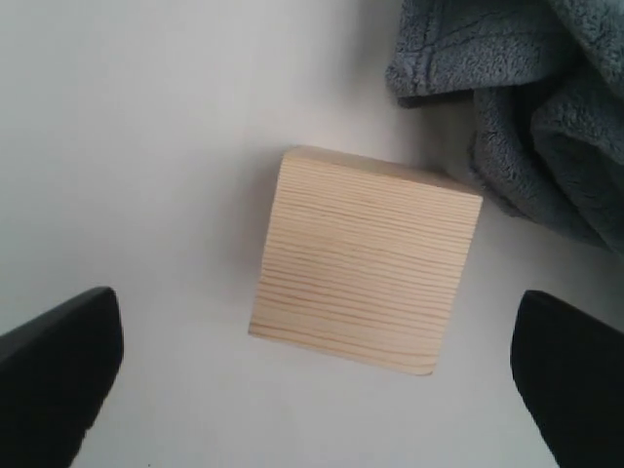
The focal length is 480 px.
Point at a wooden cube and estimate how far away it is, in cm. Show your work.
Location: (366, 257)
Endpoints: (267, 235), (458, 282)
Size in the image = sqrt((458 - 267)^2 + (282 - 235)^2) = 197 px
Real size ≈ 7.7 cm
Depth = focal length * real size / size in the image = 480 * 7.7 / 197 = 18.8 cm
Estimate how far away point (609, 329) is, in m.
0.097
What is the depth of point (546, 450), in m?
0.286
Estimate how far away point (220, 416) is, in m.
0.301
